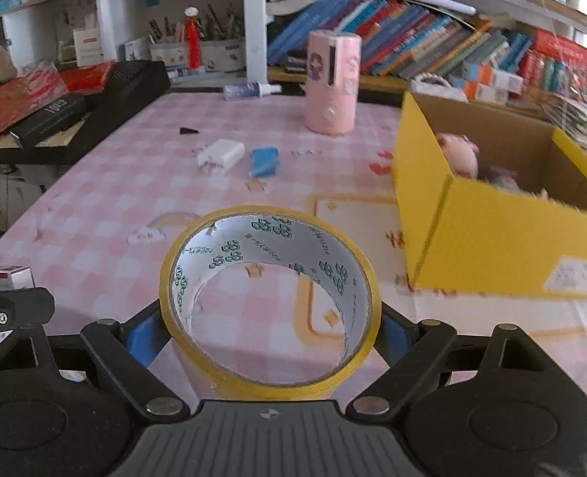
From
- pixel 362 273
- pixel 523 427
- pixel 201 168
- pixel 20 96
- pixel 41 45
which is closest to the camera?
pixel 523 427

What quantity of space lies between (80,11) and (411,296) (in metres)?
1.264

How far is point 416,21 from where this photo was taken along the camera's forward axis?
64.2 centimetres

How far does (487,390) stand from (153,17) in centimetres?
115.5

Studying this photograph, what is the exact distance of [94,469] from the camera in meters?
0.038

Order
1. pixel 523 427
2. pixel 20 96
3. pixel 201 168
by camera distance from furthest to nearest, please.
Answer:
pixel 20 96 > pixel 201 168 > pixel 523 427

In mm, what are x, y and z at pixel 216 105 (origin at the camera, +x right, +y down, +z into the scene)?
(-149, -262, 650)

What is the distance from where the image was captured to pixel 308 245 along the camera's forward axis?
147 millimetres

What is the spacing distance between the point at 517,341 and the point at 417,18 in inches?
31.10

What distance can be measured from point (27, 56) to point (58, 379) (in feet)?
4.139

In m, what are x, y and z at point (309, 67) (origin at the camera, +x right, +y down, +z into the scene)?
(0.029, -0.268, 0.507)

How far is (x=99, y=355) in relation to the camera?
0.069 metres

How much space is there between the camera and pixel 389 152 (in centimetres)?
52.0

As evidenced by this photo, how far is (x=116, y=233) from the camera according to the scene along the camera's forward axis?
1.148ft

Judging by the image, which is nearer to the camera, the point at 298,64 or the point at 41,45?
the point at 298,64

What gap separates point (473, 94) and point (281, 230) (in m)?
0.742

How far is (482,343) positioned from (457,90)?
0.712 m

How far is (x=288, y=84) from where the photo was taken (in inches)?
28.42

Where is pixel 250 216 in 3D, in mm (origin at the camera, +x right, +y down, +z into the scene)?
(-17, -9, 142)

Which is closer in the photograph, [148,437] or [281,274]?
[148,437]

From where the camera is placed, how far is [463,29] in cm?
63.7

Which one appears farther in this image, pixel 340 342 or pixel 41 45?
pixel 41 45

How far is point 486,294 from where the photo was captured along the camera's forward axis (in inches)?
11.99
